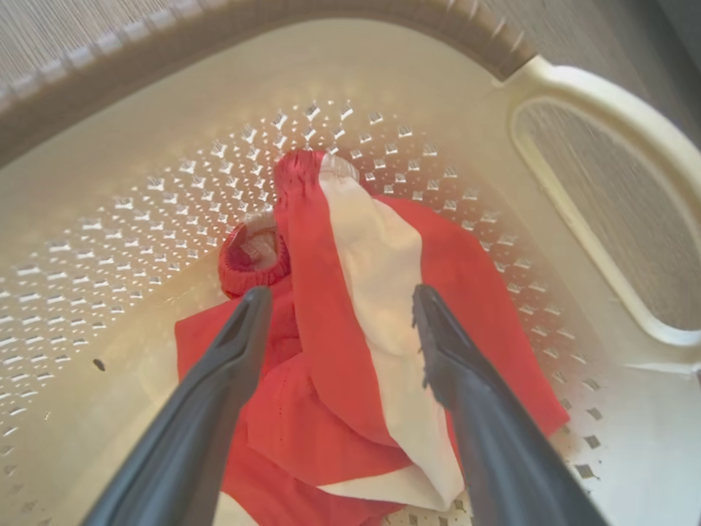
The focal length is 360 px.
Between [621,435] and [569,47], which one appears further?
[569,47]

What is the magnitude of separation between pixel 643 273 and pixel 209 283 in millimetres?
374

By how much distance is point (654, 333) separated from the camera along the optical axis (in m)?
0.112

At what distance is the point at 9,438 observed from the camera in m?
0.179

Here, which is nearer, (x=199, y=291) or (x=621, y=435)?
(x=621, y=435)

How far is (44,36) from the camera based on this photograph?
22.4 centimetres

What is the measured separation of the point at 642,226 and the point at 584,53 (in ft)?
0.561

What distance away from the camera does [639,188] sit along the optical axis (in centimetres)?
33.0

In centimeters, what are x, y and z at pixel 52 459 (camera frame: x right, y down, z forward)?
(-16.9, 11.2, 19.9)

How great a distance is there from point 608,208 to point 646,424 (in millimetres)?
255

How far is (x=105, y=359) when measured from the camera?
204 millimetres

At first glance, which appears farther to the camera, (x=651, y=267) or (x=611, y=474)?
(x=651, y=267)

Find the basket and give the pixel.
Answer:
(71, 242)

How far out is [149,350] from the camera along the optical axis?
0.214 metres

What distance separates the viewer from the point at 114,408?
0.693ft

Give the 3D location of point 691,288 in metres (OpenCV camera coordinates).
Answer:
(0.333, 0.026, 0.336)

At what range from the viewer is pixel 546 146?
0.307 metres

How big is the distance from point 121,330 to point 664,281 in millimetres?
445
